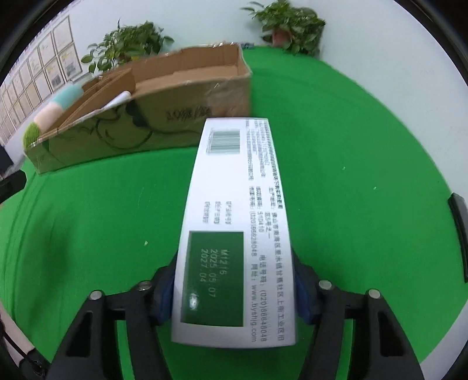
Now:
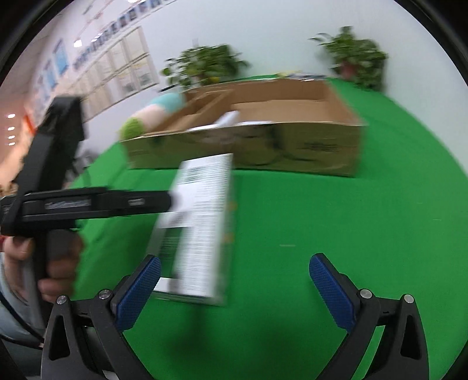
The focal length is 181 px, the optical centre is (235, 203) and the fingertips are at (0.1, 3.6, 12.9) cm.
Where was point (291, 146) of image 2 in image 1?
[156, 119]
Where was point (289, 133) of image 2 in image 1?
[149, 105]
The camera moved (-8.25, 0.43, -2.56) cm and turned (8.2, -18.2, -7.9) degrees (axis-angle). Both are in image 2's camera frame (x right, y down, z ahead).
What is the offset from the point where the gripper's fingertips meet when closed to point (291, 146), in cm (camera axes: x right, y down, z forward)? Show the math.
Match in image 1: (156, 119)
Lens distortion: too large to triangulate
Depth by eye ~ 20.6 cm
Right of the camera ~ 6.8 cm
Down from the camera ~ -7.0 cm
From the fingertips = (right, down, depth) - fingertips = (6.8, -7.0, 20.6) - (0.1, 3.6, 12.9) = (6.7, -10.6, 7.7) cm
Would closing now pinch that exact spot? no
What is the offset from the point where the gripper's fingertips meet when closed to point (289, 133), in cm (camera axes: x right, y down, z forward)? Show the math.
Match in image 1: (149, 105)
Lens distortion: too large to triangulate
Depth by eye ~ 19.5 cm
Right of the camera ~ 6.3 cm
Down from the camera ~ -8.3 cm
From the fingertips = (right, down, depth) - fingertips = (6.3, -8.3, 19.5) - (0.1, 3.6, 12.9) = (6.2, -11.9, 6.6) cm
Would closing now pinch that exact spot? no
